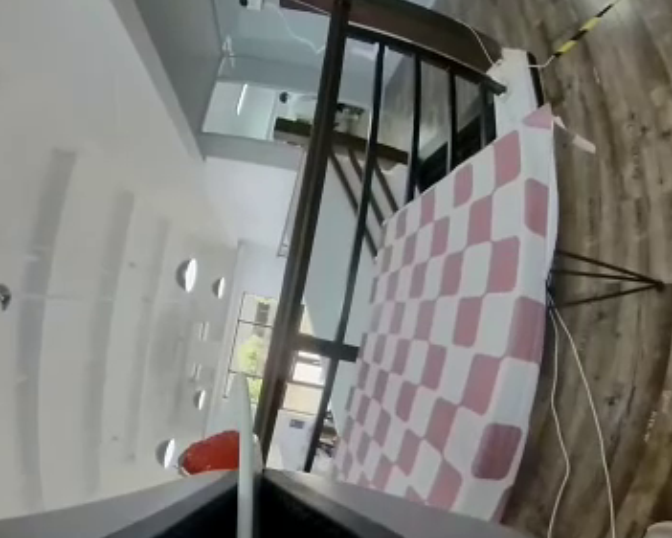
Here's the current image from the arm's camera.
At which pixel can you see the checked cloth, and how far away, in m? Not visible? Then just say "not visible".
(458, 326), 0.51 m
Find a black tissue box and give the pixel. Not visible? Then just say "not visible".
not visible
